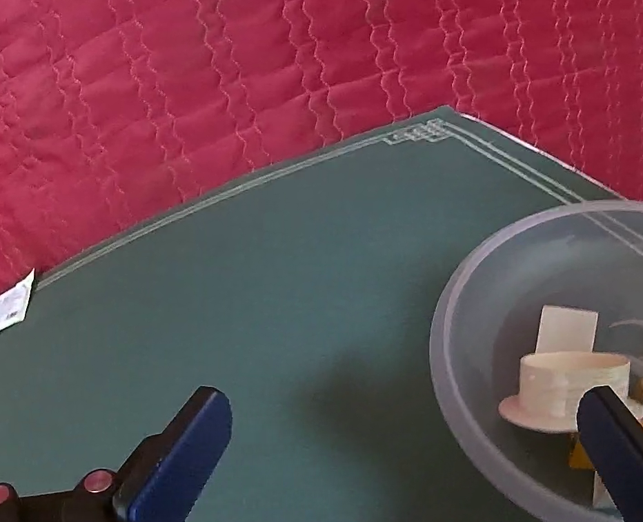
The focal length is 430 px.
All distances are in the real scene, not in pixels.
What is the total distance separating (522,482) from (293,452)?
0.12 meters

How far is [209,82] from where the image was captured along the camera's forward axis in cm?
48.6

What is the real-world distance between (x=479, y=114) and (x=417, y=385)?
1.566ft

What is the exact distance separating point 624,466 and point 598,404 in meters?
0.02

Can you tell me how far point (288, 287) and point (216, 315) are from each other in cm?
6.3

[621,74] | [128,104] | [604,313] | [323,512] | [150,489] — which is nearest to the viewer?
[150,489]

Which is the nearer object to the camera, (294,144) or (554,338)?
(554,338)

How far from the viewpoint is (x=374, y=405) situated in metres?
0.22

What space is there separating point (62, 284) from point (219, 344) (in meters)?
0.32

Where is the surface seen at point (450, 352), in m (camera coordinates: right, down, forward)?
(0.060, 0.043, 0.190)

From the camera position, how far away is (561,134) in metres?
0.60

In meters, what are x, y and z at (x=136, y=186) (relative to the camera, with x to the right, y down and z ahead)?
(-0.250, -0.097, 0.523)

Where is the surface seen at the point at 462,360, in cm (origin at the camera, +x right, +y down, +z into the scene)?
(6.7, 4.8, 19.1)

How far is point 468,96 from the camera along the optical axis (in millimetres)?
549

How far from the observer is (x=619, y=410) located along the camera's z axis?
0.250ft

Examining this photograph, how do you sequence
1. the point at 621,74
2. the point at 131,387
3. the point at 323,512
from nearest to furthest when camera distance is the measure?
the point at 323,512 < the point at 131,387 < the point at 621,74

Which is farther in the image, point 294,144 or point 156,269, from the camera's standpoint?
point 294,144

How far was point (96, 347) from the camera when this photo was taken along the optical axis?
349 mm

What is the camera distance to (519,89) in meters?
0.55

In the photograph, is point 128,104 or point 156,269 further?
point 128,104

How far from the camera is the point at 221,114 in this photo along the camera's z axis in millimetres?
509

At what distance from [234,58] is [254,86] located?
46 millimetres

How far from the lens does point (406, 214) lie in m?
0.36
